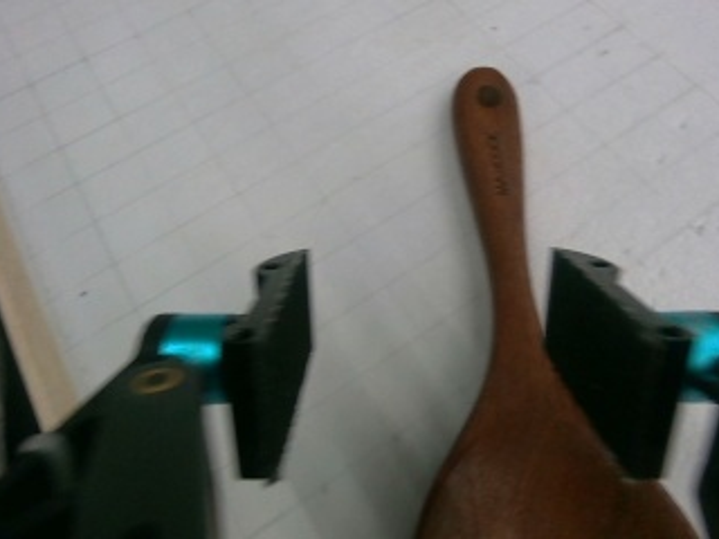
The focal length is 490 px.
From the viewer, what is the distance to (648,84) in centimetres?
18.0

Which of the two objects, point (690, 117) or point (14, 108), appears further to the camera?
point (14, 108)

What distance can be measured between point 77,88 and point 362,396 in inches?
6.70

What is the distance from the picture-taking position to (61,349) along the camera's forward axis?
157 mm

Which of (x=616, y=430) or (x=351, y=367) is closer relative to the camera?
(x=616, y=430)

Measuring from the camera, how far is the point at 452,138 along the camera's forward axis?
17.6 cm

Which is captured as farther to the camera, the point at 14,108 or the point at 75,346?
the point at 14,108

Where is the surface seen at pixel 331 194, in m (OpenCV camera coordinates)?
(-0.010, -0.026, 0.170)

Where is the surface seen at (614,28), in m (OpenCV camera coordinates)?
(0.104, -0.098, 0.193)

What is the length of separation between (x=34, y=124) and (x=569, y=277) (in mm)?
206

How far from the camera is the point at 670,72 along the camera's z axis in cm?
18.1

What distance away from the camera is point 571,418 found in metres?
0.125

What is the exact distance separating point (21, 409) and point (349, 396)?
157mm

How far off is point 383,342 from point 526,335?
0.042 metres

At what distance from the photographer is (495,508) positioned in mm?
118

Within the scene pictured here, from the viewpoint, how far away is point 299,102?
0.188 metres

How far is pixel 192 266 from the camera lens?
16.4cm

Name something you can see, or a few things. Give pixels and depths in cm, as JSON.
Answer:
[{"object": "spoon", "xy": [506, 293], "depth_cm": 14.1}]
